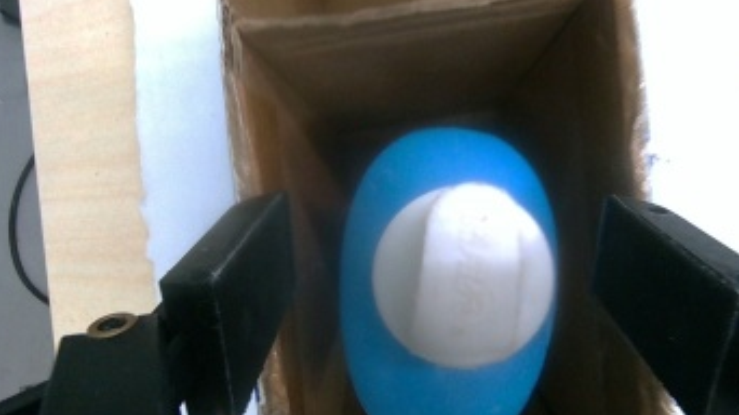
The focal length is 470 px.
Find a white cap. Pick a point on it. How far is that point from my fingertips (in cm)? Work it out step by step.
Where the fingertips would meet: at (437, 238), depth ≈ 11.4 cm
White cap: at (463, 264), depth ≈ 7.6 cm
Ahead = object depth - fingertip depth = 7.6 - 11.4 = -3.8 cm
Right of the fingertips ≈ 0.1 cm
Down from the fingertips ≈ 0.2 cm
Straight-line distance = √(ahead² + right² + down²) = √((-3.8)² + 0.1² + 0.2²) = 3.8 cm
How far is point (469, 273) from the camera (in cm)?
7.6
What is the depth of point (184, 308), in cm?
6.7
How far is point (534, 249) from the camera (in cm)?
7.9
